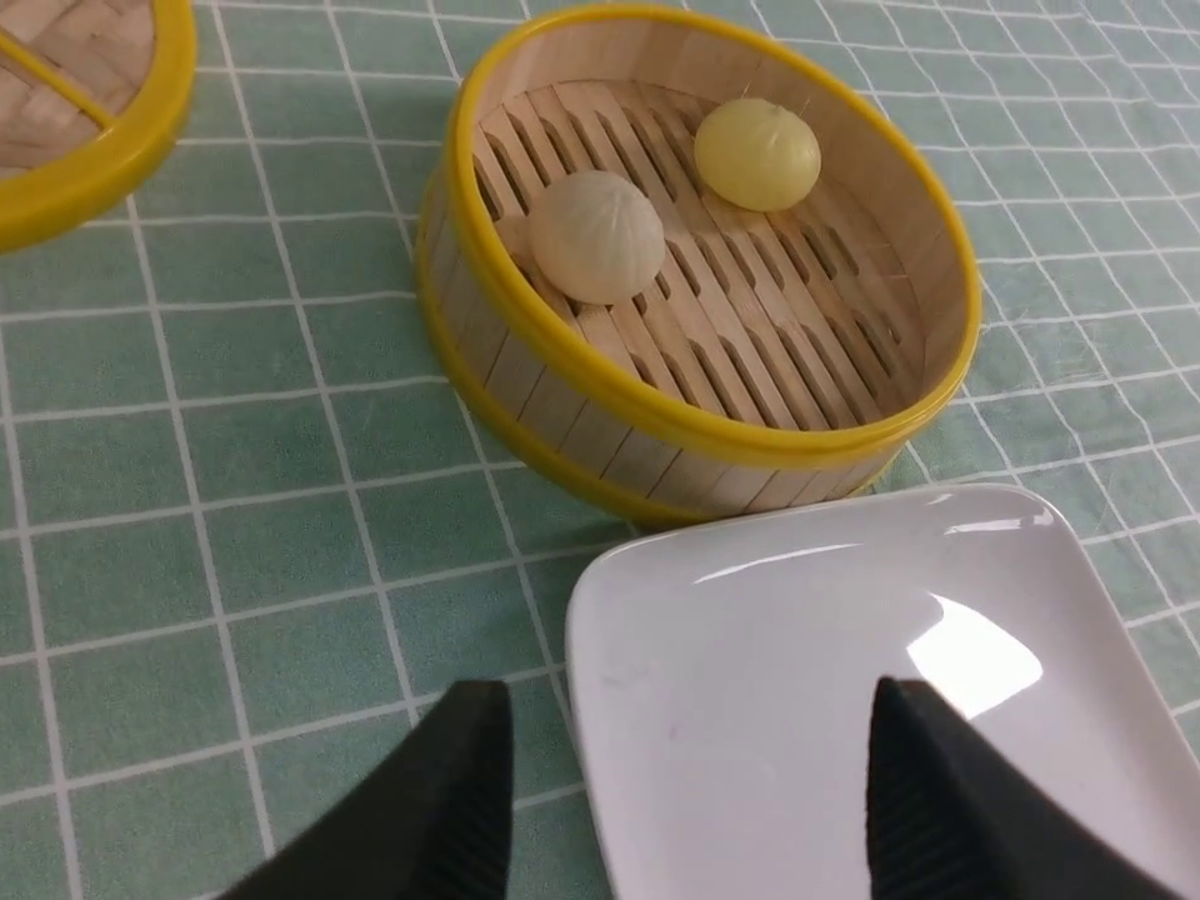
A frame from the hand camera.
- camera to the plate located at <746, 620> distance pls
No need to be exact.
- 41 centimeters
- Planning a pinch grasp on the basket located at <690, 370>: how wide is it? No need to be exact.
- 20 centimeters
- How wide is the yellow bun located at <758, 151> where the fingers would close on it? No need to be exact.
- 5 centimeters
- Distance from the yellow bun located at <758, 151> to the plate located at <746, 620>? No need to be exact.
- 20 centimeters
